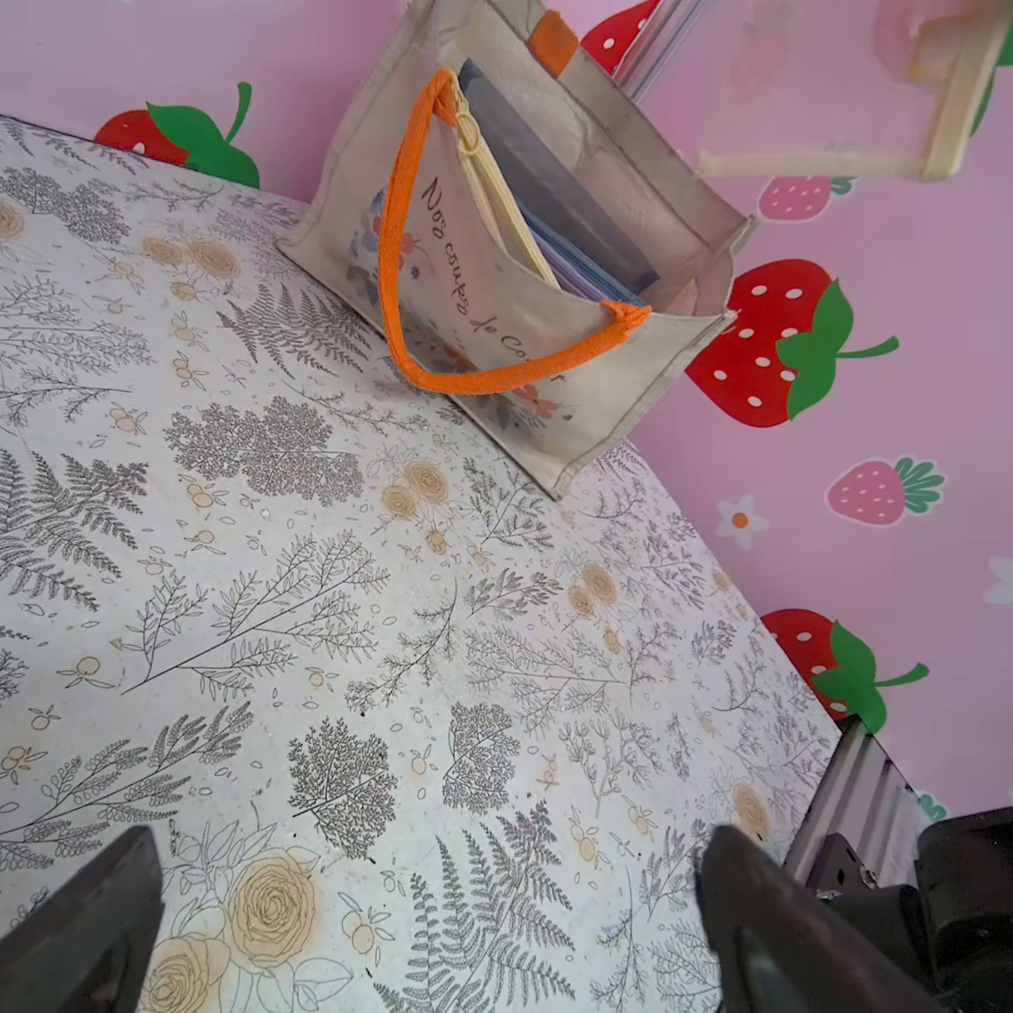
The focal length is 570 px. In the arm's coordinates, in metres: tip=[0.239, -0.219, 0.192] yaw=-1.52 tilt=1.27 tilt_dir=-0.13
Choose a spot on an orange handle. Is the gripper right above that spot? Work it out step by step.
Orange handle: at (394, 262)
Where the gripper would land: (195, 978)
Error right in the image: about 0.007 m
Error up in the image: about 0.368 m
Image right, in the arm's axes = (cos(yaw), sin(yaw)) = (cos(-1.52), sin(-1.52)) = (0.051, -0.999)
Image up, in the arm's axes = (-sin(yaw), cos(yaw)) = (0.999, 0.051)
Move = error right * image right + error up * image up = 0.007 * (0.051, -0.999) + 0.368 * (0.999, 0.051) = (0.368, 0.012) m
New position = tip + move = (0.239, -0.219) + (0.368, 0.012) = (0.607, -0.207) m
Length of the move = sqrt(0.368^2 + 0.012^2) = 0.368 m
Lined up (within 0.02 m)? 0.368 >= 0.02, so no
